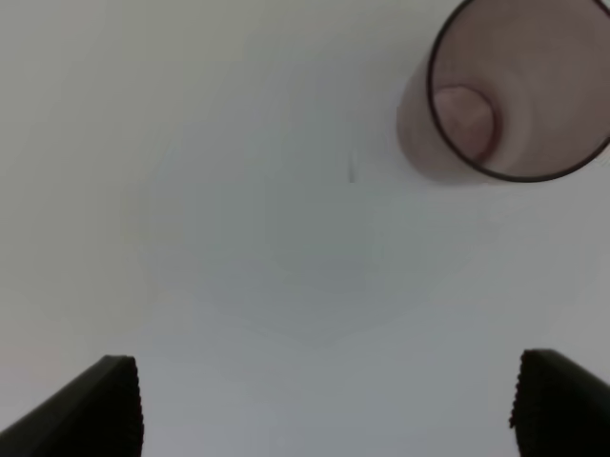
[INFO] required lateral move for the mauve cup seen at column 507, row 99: right
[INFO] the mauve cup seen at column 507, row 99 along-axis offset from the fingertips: 17.8 centimetres
